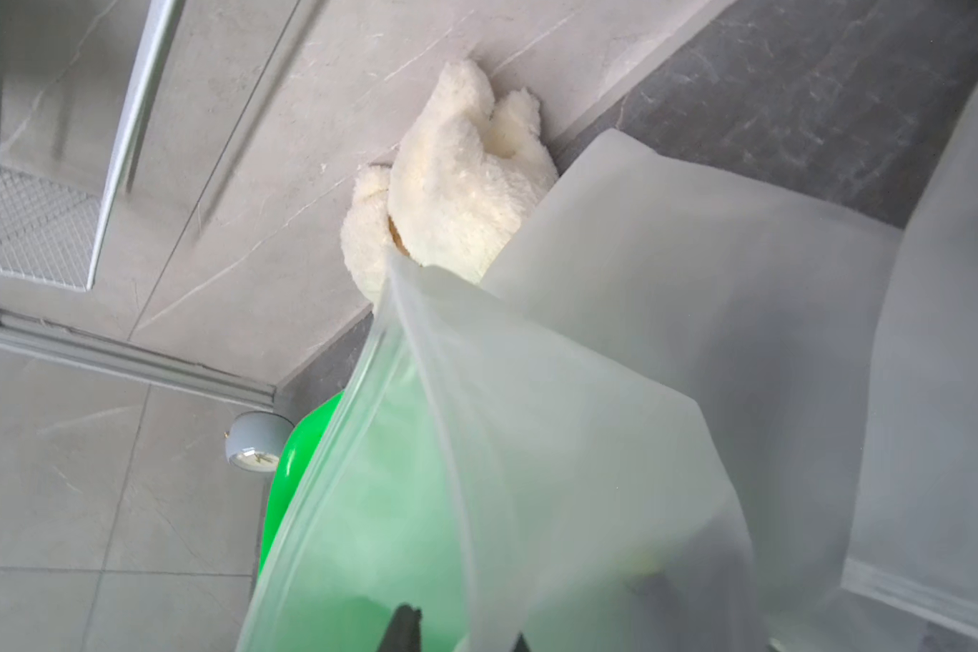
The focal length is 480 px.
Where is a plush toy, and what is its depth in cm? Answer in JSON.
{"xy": [470, 175], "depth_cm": 32.4}
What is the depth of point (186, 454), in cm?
76.6
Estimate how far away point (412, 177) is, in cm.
37.4
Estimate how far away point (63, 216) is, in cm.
44.6
